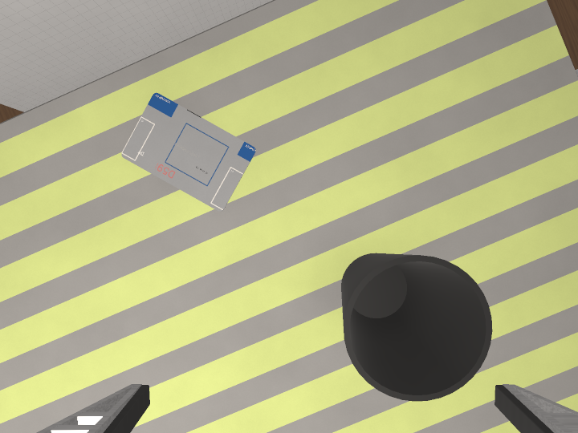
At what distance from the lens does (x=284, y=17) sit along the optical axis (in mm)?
232

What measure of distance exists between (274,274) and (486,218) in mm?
160

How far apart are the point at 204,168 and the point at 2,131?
153 mm

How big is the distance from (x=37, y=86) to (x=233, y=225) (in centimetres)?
68.2

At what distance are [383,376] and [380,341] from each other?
39mm

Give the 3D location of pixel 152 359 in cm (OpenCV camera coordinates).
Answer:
(-10.2, 10.8, 24.1)

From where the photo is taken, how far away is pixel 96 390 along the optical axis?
242mm

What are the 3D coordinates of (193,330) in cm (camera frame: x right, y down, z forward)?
(-7.2, 8.6, 24.0)

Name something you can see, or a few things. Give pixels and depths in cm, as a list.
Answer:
- card (188, 151): 23.5 cm
- cup (414, 325): 20.8 cm

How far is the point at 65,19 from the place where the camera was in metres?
0.526

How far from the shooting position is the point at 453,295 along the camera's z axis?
17.7 centimetres

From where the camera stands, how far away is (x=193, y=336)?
0.240m

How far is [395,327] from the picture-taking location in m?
0.217

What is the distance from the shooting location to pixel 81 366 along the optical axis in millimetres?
242

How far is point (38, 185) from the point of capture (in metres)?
0.238
